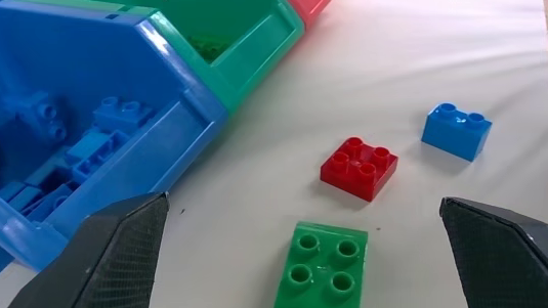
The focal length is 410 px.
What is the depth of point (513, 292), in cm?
7.2
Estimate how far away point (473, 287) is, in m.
0.086
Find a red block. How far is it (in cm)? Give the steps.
Pixel: (357, 169)
Opposite edges: (332, 155), (387, 179)
Size in pixels = sqrt((387 - 332)^2 + (179 - 155)^2) = 60 px
Physical size ≈ 3.2 cm
Depth = focal length * physical size / size in pixels = 410 * 3.2 / 60 = 21.9 cm
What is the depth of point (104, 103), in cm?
22.0
